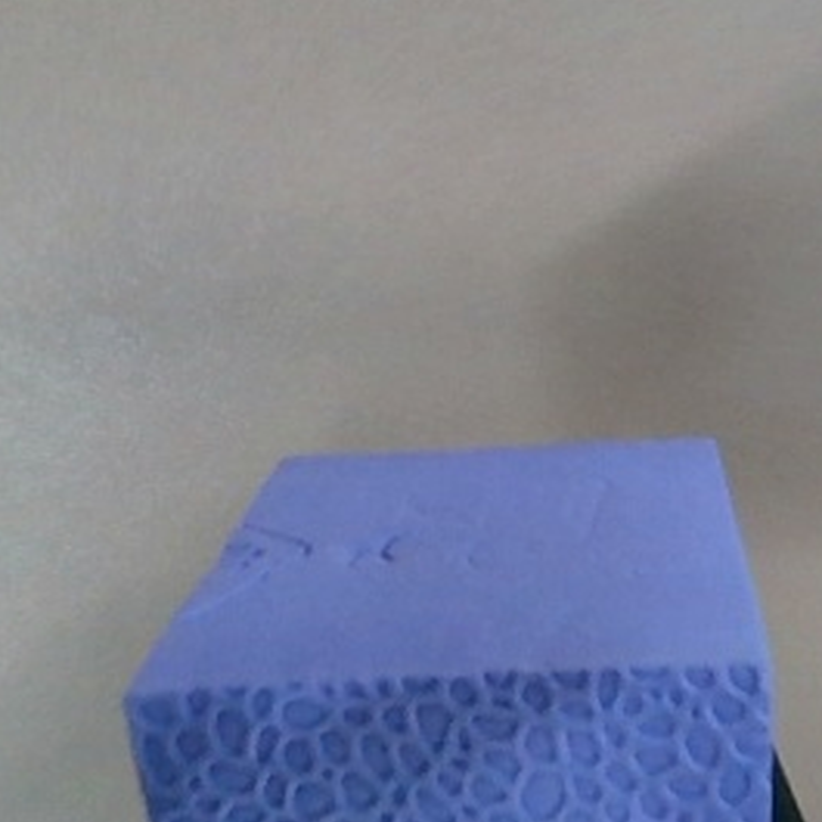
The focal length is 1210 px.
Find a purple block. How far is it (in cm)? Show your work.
Location: (454, 746)
Edge pixels: (138, 753), (770, 753)
Apparent size = 770 − 138 = 632 px
Physical size ≈ 5.8 cm
Distance = focal length × physical size / apparent size = 1210 × 5.8 / 632 = 11.1 cm
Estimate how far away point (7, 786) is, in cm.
25.3
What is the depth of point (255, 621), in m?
0.119
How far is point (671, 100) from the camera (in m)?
0.214
